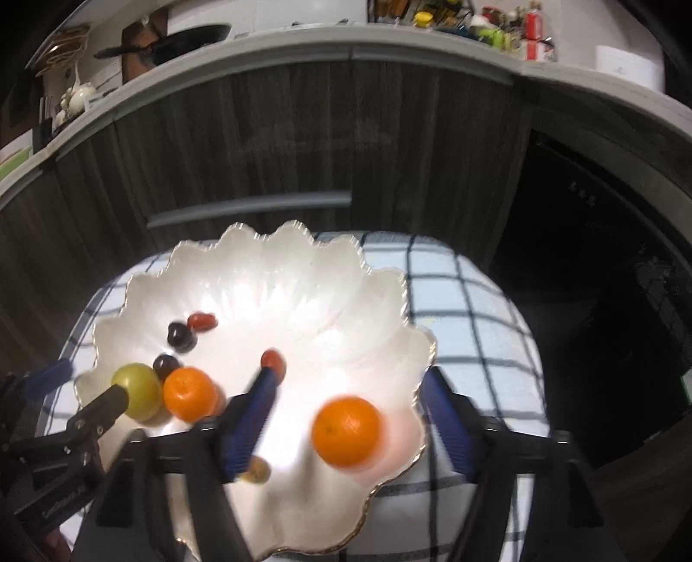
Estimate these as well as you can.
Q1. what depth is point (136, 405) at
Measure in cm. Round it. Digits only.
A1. 14

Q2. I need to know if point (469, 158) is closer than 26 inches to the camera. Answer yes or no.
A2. yes

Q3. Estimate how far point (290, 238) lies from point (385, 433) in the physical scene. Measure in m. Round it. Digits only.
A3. 0.19

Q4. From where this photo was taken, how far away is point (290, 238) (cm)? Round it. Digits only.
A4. 25

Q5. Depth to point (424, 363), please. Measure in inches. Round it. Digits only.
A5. 6

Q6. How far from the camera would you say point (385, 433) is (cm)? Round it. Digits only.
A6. 14

